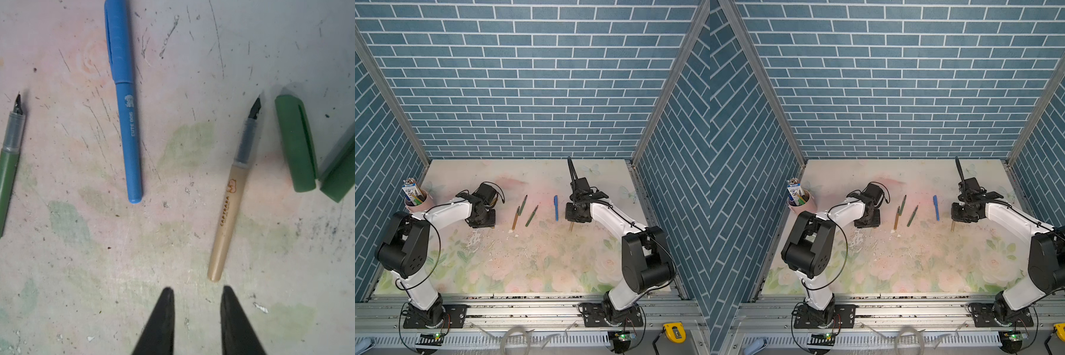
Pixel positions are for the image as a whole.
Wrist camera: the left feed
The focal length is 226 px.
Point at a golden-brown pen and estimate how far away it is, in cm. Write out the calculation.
Location: (232, 195)
Edges: (209, 280), (260, 100)
Size in the image = sqrt((260 - 209)^2 + (280 - 100)^2) = 187 px
Actual size ≈ 12.3 cm
Depth = focal length * actual size / size in the image = 226 * 12.3 / 187 = 14.9 cm
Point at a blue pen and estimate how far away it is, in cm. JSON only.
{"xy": [124, 98], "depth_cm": 15.8}
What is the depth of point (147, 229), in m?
0.177
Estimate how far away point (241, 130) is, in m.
0.154
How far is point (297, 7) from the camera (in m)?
0.142
